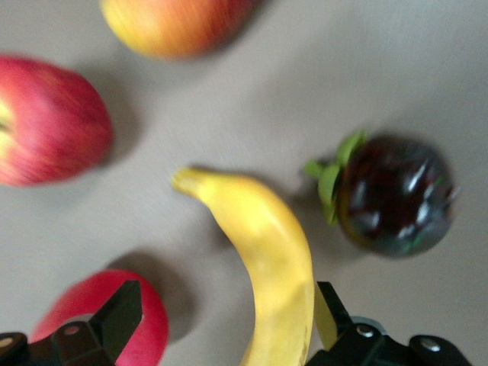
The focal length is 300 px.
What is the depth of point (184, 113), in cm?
18.8
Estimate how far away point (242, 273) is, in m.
0.202
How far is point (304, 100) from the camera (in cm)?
17.6
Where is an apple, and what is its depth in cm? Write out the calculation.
Pixel: (56, 133)
Endpoints: (56, 65), (56, 180)
Size in the image = 180 − 65 = 115 px
Actual size ≈ 5.9 cm
Distance = focal length × actual size / size in the image = 300 × 5.9 / 115 = 15.4 cm
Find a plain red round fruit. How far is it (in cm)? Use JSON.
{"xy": [85, 296], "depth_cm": 16.5}
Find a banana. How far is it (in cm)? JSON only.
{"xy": [263, 229], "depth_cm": 15.7}
